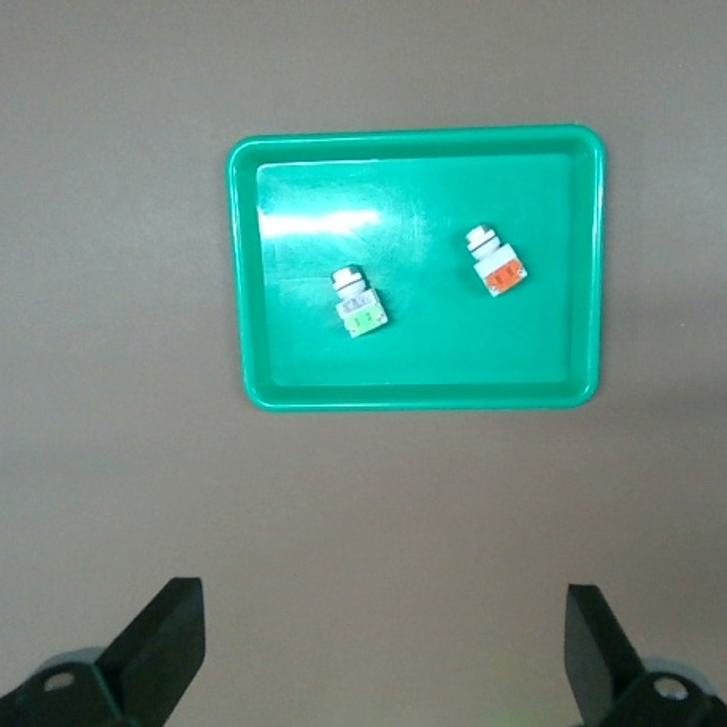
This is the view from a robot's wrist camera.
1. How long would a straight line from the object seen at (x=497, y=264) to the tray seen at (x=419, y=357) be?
11.9 centimetres.
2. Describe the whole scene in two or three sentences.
A shallow green rectangular tray rests on a plain grey-brown surface, seen from above. Inside it are two small white parts, one with a light green section and the other with an orange section. Two black gripper fingers reach in from the bottom corners of the photo.
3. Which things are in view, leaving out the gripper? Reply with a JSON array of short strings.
["green tray", "small white part with an orange section", "small white part with a light green section"]
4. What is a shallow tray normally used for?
It is used to hold, organise or carry items.
